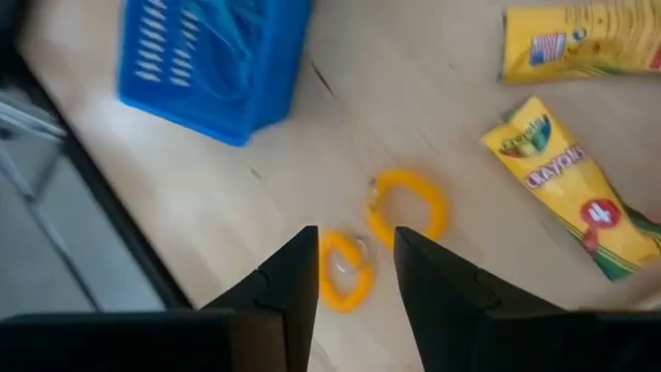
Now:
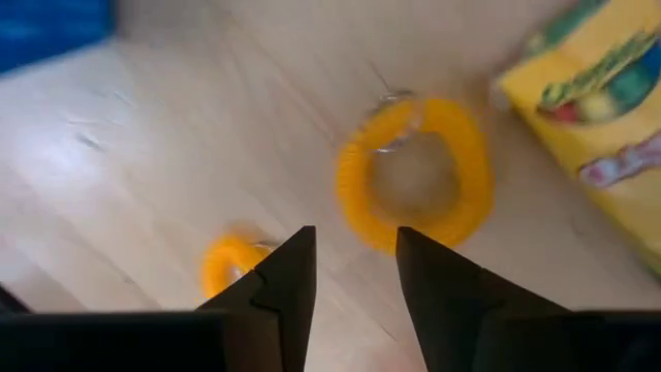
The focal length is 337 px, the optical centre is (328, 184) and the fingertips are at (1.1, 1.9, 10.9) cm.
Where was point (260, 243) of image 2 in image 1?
[357, 238]
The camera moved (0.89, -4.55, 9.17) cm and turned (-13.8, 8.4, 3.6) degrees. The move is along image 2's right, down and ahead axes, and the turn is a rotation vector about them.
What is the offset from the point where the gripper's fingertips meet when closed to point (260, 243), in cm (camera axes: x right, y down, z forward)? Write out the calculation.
Match in image 1: (357, 238)
Lens distortion: small
Without the rotation = (357, 238) rotated by (13.8, -8.4, -3.6) degrees = (308, 156)
Parallax in y = 156 - 243 = -87 px
Pixels from centre = 156 - 184 = -28 px
Depth = (focal length * move down - pixels from centre * move ahead) / parallax = (337 * (-4.55) - (-28) * 9.17) / (-87) = (-1533.35 - (-256.76)) / (-87) = -1276.59 / (-87) = 14.7 cm
Right of the camera = (x - centre x) * depth / focal length = (260 - 328) * 14.7 / 337 = -3.0 cm
Down from the camera = (y - centre y) * depth / focal length = (243 - 184) * 14.7 / 337 = 2.6 cm
From the fingertips = (right, down, depth) - fingertips = (-3.0, 2.6, 14.7) - (1.1, 1.9, 10.9) = (-4.1, 0.7, 3.8) cm
Is that point where the fingertips would close? no
